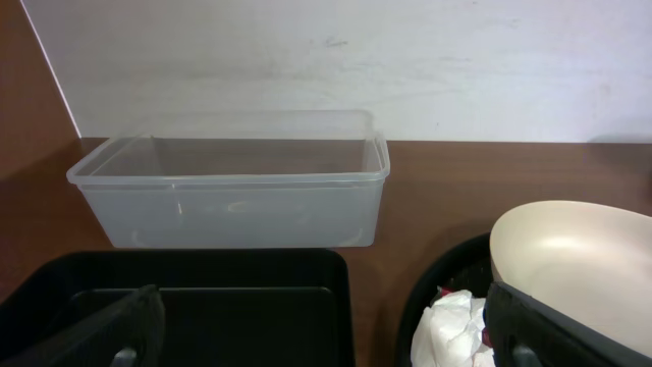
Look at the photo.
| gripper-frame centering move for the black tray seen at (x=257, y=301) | 2.5 inches left, 6.0 inches down |
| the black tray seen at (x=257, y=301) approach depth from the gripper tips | 5.9 inches |
